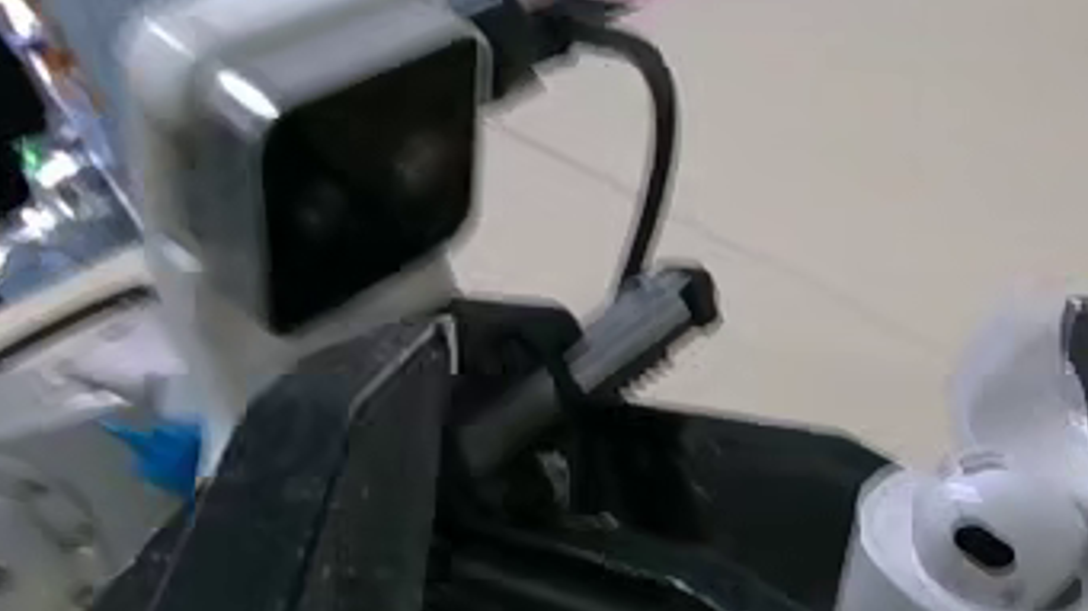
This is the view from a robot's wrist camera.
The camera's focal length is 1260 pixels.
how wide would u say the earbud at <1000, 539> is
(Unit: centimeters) 1.8 cm or so.
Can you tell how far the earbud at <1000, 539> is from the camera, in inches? I'd estimate 5.0 in.
